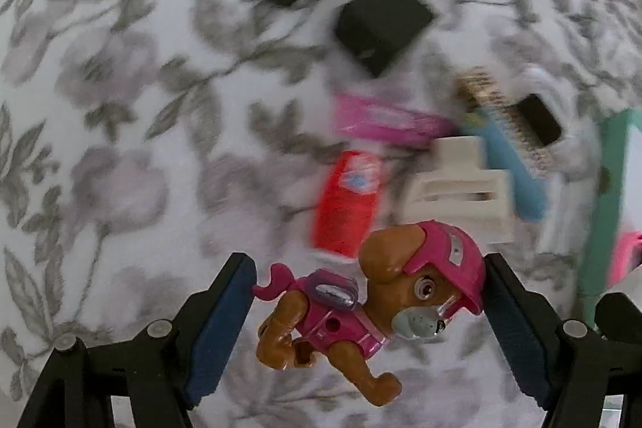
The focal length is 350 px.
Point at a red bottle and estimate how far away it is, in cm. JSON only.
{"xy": [347, 205], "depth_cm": 16.1}
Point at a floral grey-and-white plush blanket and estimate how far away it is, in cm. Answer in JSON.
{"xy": [118, 117], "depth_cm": 15.8}
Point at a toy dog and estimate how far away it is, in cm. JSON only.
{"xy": [423, 272], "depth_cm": 10.0}
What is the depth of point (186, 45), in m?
0.177
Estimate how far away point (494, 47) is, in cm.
23.4
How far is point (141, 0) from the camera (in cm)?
17.6
